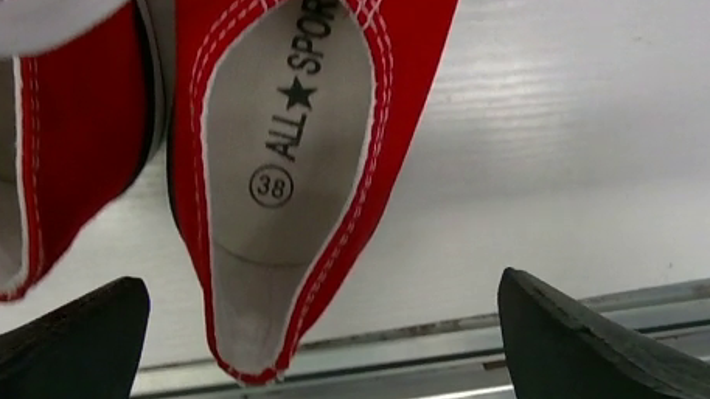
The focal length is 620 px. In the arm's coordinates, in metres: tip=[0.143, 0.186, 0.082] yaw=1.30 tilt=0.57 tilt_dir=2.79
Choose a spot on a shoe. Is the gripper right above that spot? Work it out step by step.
Shoe: pixel (34, 140)
Where the gripper would land: (322, 284)
Offset right in the image ≈ -0.058 m
Offset up in the image ≈ 0.040 m
Image right, in the arm's axes = (cos(yaw), sin(yaw)) = (cos(1.30), sin(1.30)) = (0.267, 0.964)
Image up, in the arm's axes = (-sin(yaw), cos(yaw)) = (-0.964, 0.267)
Move = offset right × image right + offset up × image up = -0.058 × (0.267, 0.964) + 0.040 × (-0.964, 0.267) = (-0.054, -0.045) m
New position = tip + move = (0.143, 0.186) + (-0.054, -0.045) = (0.089, 0.141) m
Distance to move = √((-0.054)² + (-0.045)²) = 0.070 m
Lined up (within 0.02 m)? 0.070 ≥ 0.02, so no
